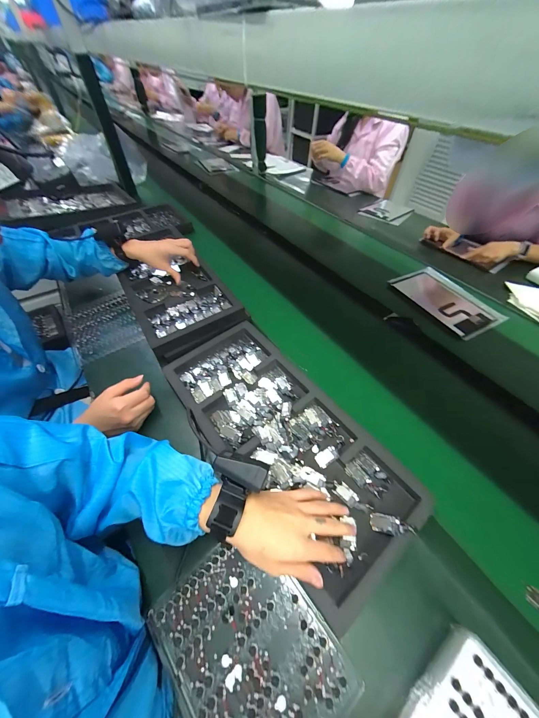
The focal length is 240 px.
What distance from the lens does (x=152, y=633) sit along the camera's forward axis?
29.4 centimetres

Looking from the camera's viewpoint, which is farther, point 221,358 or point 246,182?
point 246,182

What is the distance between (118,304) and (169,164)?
1.241 m

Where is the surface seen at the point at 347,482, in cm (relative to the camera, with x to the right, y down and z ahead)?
(12.5, 19.7, 38.4)

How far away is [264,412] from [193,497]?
19.6 centimetres

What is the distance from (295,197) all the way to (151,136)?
4.942 feet

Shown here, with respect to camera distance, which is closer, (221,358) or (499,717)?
(499,717)

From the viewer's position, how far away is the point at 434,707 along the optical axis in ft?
0.813

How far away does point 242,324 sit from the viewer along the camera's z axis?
567mm

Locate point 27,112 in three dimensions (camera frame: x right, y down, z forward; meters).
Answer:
(-1.393, -1.423, 1.382)

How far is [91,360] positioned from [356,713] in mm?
696

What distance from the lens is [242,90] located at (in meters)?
1.532

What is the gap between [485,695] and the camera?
0.821 feet

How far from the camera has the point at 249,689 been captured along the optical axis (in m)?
0.273

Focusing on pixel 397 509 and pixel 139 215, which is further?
pixel 139 215

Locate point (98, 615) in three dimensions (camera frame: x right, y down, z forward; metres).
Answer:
(-0.161, 0.241, 0.225)

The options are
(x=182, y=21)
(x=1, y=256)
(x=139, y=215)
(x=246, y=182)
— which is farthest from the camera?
(x=246, y=182)

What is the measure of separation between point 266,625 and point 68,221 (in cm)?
123.5

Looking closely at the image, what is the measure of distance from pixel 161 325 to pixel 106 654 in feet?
1.615

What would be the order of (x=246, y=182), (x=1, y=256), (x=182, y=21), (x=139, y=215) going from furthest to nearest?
(x=246, y=182)
(x=139, y=215)
(x=1, y=256)
(x=182, y=21)

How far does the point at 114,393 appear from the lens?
41.5 cm

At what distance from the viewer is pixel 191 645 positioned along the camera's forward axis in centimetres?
29.1

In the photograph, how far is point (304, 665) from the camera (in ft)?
0.935
